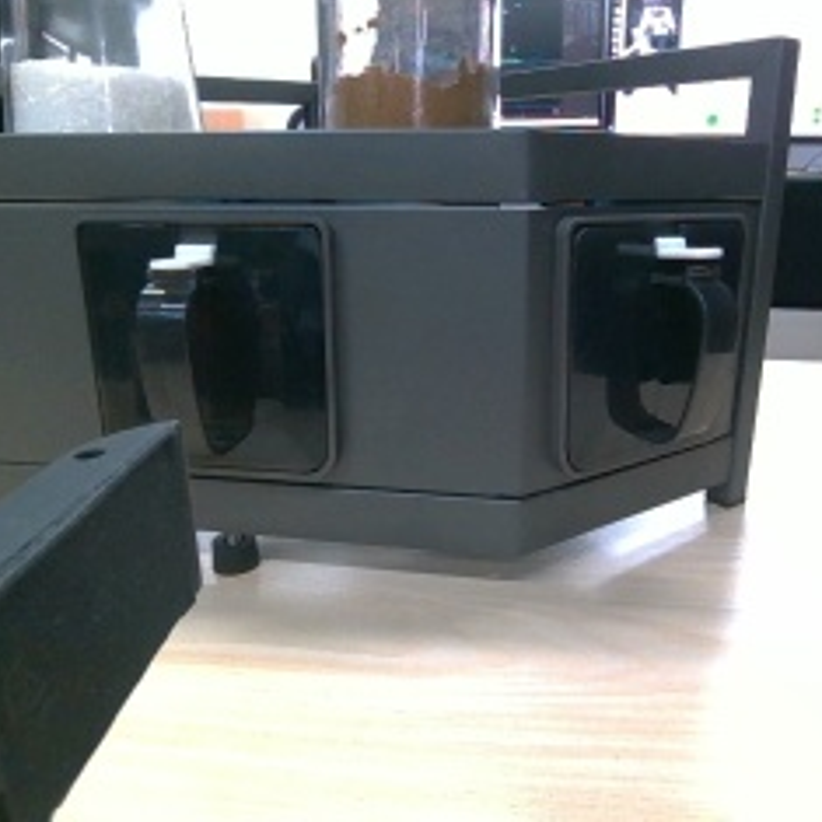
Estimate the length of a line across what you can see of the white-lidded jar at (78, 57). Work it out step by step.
Real size ≈ 5.2 cm
Edges: (1, 57), (190, 57)
Size in pixels = 190 - 1 = 189 px
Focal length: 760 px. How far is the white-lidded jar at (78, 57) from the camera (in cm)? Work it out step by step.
Depth = focal length × real size / size in pixels = 760 × 5.2 / 189 = 20.9 cm
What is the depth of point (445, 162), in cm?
16.8
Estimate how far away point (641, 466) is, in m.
0.211
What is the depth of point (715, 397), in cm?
18.5
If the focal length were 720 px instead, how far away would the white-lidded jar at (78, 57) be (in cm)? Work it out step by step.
Depth = focal length × real size / size in pixels = 720 × 5.2 / 189 = 19.8 cm
